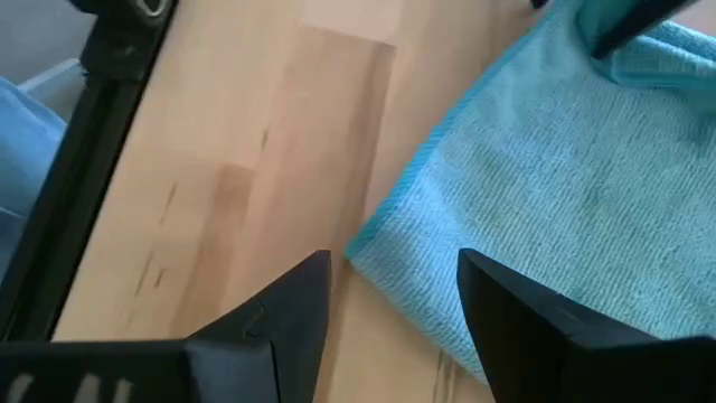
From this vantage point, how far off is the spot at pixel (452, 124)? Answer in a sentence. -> As far as I can tell, the spot at pixel (452, 124) is 149 mm from the camera.
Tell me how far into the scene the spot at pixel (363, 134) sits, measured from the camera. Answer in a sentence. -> The estimated depth of the spot at pixel (363, 134) from the camera is 150 mm.
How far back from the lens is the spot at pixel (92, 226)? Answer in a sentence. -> From the lens, the spot at pixel (92, 226) is about 131 mm away.
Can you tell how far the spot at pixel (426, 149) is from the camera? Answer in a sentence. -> The range from the camera to the spot at pixel (426, 149) is 144 mm.
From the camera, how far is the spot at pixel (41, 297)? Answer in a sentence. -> The distance from the camera to the spot at pixel (41, 297) is 123 mm.
